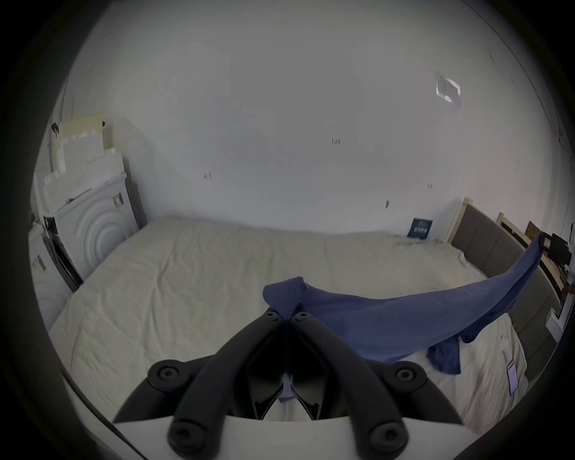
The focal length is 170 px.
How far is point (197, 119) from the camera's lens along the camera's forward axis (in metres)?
0.663

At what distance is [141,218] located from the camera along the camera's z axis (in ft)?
3.169

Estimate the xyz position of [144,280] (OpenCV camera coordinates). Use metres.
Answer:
(-0.543, 0.189, 0.473)

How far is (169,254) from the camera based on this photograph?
621 millimetres

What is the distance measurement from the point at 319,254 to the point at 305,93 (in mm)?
713

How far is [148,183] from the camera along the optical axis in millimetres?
848

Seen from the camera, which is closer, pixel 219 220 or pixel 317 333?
pixel 317 333

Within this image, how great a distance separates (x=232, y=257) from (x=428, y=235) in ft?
3.852

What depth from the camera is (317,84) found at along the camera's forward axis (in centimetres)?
56.2

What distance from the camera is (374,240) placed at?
81.6 cm

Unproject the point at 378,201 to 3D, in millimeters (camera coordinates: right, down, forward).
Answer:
(483, -152, 815)

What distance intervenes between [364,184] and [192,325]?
0.908 m

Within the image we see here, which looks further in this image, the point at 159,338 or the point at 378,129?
the point at 378,129

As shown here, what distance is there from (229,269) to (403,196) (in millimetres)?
926

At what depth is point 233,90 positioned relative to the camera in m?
0.588

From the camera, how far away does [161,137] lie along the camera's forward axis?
701 millimetres

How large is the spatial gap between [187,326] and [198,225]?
0.615 meters

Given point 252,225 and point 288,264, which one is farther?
point 252,225

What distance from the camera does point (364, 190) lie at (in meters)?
0.792

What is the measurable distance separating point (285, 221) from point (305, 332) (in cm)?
84.3

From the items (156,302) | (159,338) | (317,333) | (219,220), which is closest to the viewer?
(317,333)

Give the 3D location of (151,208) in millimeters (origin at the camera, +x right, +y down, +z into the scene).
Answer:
(-961, -155, 943)

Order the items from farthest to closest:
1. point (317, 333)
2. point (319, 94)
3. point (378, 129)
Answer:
point (378, 129), point (319, 94), point (317, 333)
